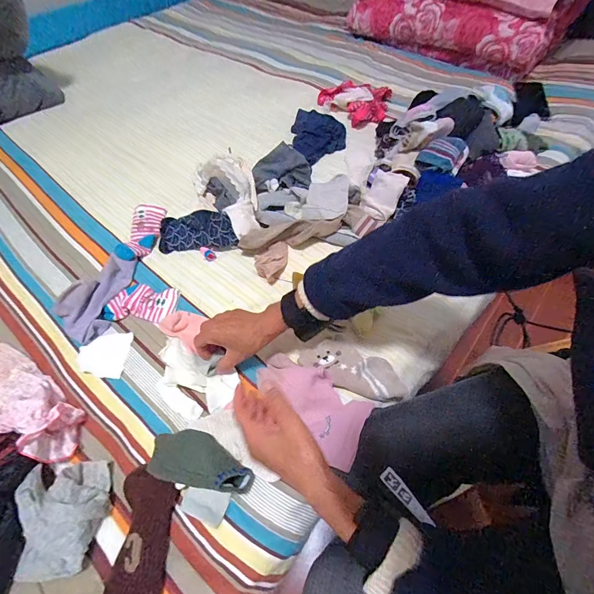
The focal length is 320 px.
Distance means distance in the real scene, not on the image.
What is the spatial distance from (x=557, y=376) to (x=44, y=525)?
618 mm

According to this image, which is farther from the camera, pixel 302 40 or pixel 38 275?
pixel 302 40

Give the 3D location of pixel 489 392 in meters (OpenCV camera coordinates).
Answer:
(0.237, 0.117, 0.396)

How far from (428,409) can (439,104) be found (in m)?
0.62

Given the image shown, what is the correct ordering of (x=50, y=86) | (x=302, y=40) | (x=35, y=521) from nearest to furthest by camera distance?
1. (x=35, y=521)
2. (x=50, y=86)
3. (x=302, y=40)

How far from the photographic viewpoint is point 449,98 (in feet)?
2.24

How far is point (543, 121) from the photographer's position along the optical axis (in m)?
0.78

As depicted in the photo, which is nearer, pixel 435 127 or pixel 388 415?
pixel 388 415

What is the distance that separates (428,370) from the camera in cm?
50.4

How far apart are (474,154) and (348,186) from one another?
259 mm

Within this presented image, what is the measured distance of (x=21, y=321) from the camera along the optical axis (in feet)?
1.77

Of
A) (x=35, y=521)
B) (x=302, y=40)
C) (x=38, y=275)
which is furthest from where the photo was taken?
(x=302, y=40)

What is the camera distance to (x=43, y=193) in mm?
705

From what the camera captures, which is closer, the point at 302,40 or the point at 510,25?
the point at 510,25

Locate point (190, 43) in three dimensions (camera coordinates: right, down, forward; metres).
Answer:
(-0.370, -0.883, 1.125)

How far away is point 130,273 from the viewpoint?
0.59 metres

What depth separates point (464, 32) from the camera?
0.91 m

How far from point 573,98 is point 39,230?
1.29 m

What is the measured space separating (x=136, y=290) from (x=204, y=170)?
0.30m

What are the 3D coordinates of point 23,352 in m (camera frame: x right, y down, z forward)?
(-0.431, 0.087, 0.508)

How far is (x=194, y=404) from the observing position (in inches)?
18.10

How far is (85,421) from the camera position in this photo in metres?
0.46

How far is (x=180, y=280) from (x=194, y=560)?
1.327 ft
